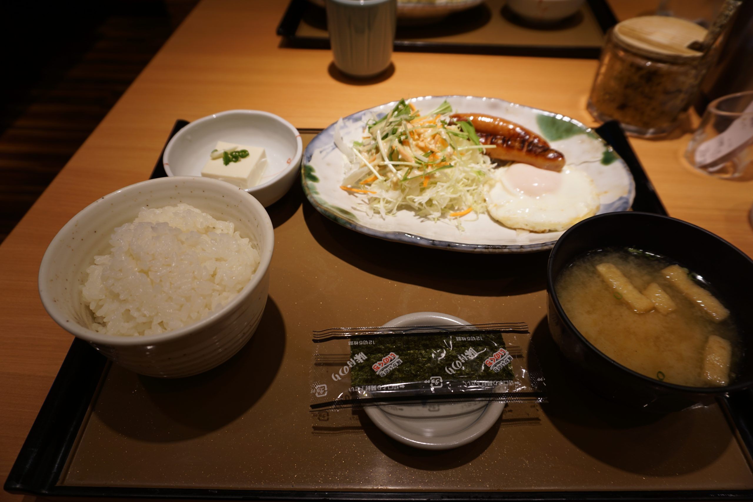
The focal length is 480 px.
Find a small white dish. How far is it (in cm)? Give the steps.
Position in the image: (434, 415)
Endpoints: (411, 314), (444, 448)
Span in the image = √((444 − 411)² + (448 − 314)²) = 138 px
Real span ≈ 7.0 cm
Distance from the camera = focal length × real span / span in the image = 480 × 7.0 / 138 = 24.3 cm
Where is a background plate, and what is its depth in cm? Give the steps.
Position in the image: (484, 226)
Endpoints: (303, 188), (629, 170)
Span in the image = √((629 − 303)² + (188 − 170)²) = 326 px
Real span ≈ 25.6 cm
Distance from the camera = focal length × real span / span in the image = 480 × 25.6 / 326 = 37.7 cm
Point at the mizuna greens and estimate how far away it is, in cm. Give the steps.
Position in the image: (418, 164)
Endpoints: (338, 147), (487, 171)
Span in the image = √((487 − 338)² + (171 − 147)²) = 151 px
Real span ≈ 12.5 cm
Distance from the camera = focal length × real span / span in the image = 480 × 12.5 / 151 = 39.7 cm
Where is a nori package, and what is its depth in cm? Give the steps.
Position in the image: (424, 366)
Endpoints: (313, 368), (537, 361)
Span in the image = √((537 − 313)² + (368 − 361)²) = 224 px
Real span ≈ 12.3 cm
Distance from the camera = focal length × real span / span in the image = 480 × 12.3 / 224 = 26.4 cm
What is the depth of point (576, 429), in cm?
25.4
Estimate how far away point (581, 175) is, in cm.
38.9
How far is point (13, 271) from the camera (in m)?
0.336
